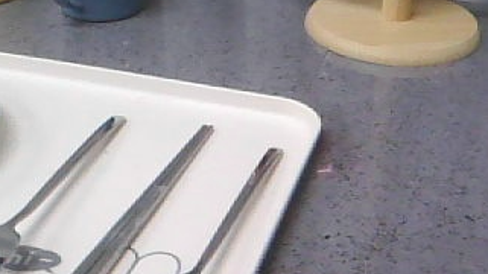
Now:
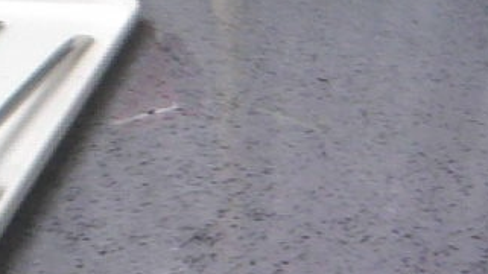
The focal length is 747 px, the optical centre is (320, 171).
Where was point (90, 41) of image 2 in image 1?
[280, 157]
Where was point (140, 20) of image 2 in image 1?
[320, 135]
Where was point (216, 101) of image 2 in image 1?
[379, 231]
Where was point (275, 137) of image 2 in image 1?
out of view
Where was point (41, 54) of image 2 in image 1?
[242, 163]
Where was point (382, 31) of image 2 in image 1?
out of view
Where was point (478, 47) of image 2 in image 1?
out of view
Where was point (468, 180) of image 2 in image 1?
out of view
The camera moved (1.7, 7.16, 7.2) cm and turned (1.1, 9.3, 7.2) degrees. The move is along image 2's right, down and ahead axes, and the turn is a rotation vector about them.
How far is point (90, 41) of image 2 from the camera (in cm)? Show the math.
Match in image 1: (280, 157)
Lens distortion: small
Corrected for the turn = (280, 157) rotated by (-1.1, -9.3, -7.2) degrees = (156, 184)
Parallax in y = 184 - 41 = 143 px
Pixels from centre = 184 - 171 = 13 px
Depth = (focal length * move down - pixels from centre * move ahead) / parallax = (747 * 7.16 - 13 * 7.2) / 143 = (5348.52 - 93.6) / 143 = 5254.92 / 143 = 36.7 cm
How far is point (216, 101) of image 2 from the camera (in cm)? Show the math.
Match in image 1: (379, 231)
Lens distortion: small
Corrected for the turn = (379, 231) rotated by (-1.1, -9.3, -7.2) degrees = (266, 245)
Parallax in y = 245 - 101 = 144 px
Pixels from centre = 245 - 171 = 74 px
Depth = (focal length * move down - pixels from centre * move ahead) / parallax = (747 * 7.16 - 74 * 7.2) / 144 = (5348.52 - 532.8) / 144 = 4815.72 / 144 = 33.4 cm
